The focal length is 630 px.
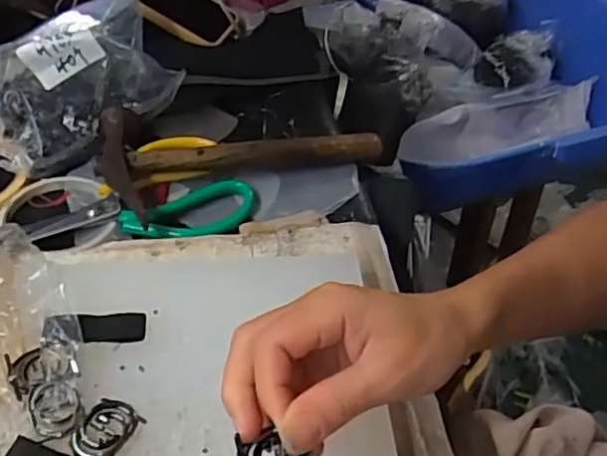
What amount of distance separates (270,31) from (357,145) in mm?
213

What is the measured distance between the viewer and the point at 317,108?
614 millimetres

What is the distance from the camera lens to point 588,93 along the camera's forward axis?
0.961 metres

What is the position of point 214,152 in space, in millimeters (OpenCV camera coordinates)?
(-71, -60, 503)

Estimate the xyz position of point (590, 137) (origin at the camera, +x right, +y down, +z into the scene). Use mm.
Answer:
(330, -103, 722)

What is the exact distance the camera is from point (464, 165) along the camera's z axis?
2.255ft

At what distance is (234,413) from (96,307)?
14.1cm

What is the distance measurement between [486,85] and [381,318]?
72.7 cm

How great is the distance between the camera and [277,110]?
598 millimetres

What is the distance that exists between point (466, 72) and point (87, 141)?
2.147ft

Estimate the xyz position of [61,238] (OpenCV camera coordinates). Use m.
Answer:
(-0.179, 0.008, 0.464)

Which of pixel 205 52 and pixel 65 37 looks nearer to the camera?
pixel 65 37

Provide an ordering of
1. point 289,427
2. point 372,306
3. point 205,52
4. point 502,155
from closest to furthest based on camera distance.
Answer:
point 289,427, point 372,306, point 205,52, point 502,155

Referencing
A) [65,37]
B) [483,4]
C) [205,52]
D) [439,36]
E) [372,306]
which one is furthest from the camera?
[483,4]

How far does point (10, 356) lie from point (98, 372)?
0.048 metres

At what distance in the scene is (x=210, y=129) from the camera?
0.583 meters

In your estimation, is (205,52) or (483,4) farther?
(483,4)

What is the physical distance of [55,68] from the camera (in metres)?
0.512

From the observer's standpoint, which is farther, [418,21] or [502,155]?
[418,21]

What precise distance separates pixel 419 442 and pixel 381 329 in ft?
0.357

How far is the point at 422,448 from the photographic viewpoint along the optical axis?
34.9 cm

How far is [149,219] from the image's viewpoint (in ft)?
1.579

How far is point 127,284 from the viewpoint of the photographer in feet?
1.269
